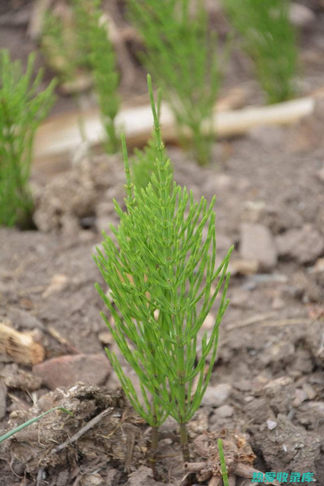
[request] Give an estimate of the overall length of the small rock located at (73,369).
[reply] Roughly 54 mm.
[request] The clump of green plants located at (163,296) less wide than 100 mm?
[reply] Yep
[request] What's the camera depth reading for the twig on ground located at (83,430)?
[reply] Approximately 498 mm.
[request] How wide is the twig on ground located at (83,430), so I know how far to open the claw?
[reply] Maybe 4 mm.
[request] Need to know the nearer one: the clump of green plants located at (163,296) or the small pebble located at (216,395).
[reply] That would be the clump of green plants.
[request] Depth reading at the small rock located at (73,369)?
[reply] The depth is 553 mm.
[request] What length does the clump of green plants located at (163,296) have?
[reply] Around 232 mm, longest side.
